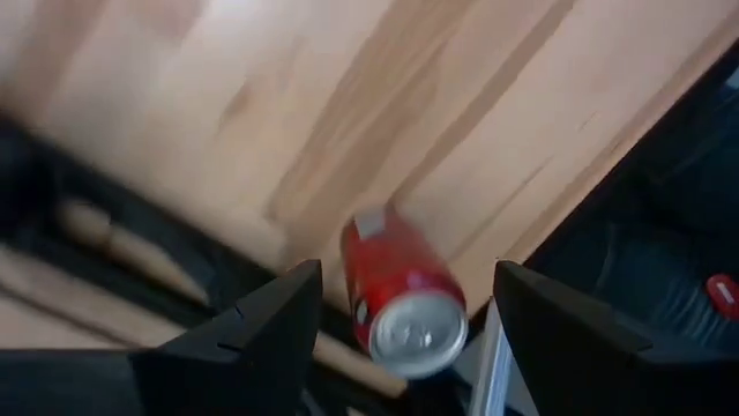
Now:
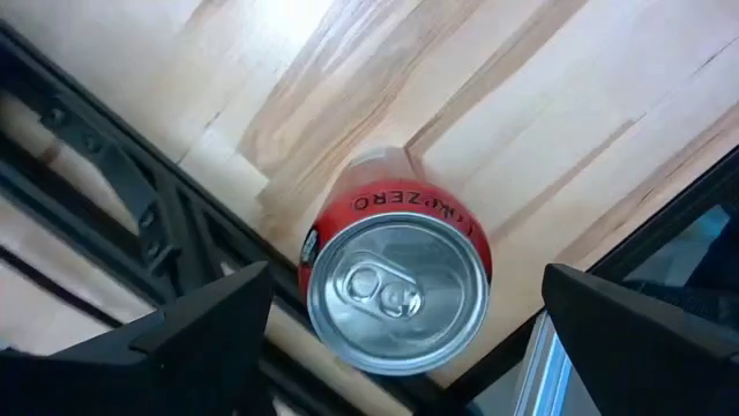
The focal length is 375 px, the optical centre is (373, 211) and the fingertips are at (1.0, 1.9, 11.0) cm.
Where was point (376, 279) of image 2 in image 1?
[406, 329]
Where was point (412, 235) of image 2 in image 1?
[423, 303]
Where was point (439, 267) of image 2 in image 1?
[437, 314]
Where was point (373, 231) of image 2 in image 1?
[402, 305]
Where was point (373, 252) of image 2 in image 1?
[403, 316]
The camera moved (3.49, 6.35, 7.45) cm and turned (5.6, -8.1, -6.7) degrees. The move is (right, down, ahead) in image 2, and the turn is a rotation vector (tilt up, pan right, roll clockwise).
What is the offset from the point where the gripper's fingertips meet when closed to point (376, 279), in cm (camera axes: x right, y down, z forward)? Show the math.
Same point in image 1: (406, 329)
Lens distortion: small
Corrected for the turn = (406, 329) rotated by (-5.6, 8.1, 6.7) degrees = (445, 380)
Parallax in y = 380 - 279 = 101 px
Pixels from centre = 380 - 211 = 169 px
Depth = (focal length · move down - pixels from centre · move ahead) / parallax = (375 · 6.35 - 169 · 7.45) / 101 = (2381.25 - 1259.05) / 101 = 1122.2 / 101 = 11.1 cm
Right of the camera = (x - centre x) · depth / focal length = (376 - 373) · 11.1 / 375 = 0.1 cm
Down from the camera = (y - centre y) · depth / focal length = (279 - 211) · 11.1 / 375 = 2.0 cm
From the fingertips = (right, down, depth) - fingertips = (0.1, 2.0, 11.1) - (1.0, 1.9, 11.0) = (-0.9, 0.1, 0.1) cm
Between the fingers? yes
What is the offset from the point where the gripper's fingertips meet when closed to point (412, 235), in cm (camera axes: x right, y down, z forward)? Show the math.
Same point in image 1: (423, 303)
Lens distortion: small
Corrected for the turn = (423, 303) rotated by (-5.6, 8.1, 6.7) degrees = (467, 355)
Parallax in y = 355 - 235 = 120 px
Pixels from centre = 355 - 211 = 144 px
Depth = (focal length · move down - pixels from centre · move ahead) / parallax = (375 · 6.35 - 144 · 7.45) / 120 = (2381.25 - 1072.8) / 120 = 1308.45 / 120 = 10.9 cm
Right of the camera = (x - centre x) · depth / focal length = (412 - 373) · 10.9 / 375 = 1.1 cm
Down from the camera = (y - centre y) · depth / focal length = (235 - 211) · 10.9 / 375 = 0.7 cm
From the fingertips = (right, down, depth) - fingertips = (1.1, 0.7, 10.9) - (1.0, 1.9, 11.0) = (0.1, -1.2, -0.1) cm
Between the fingers? maybe
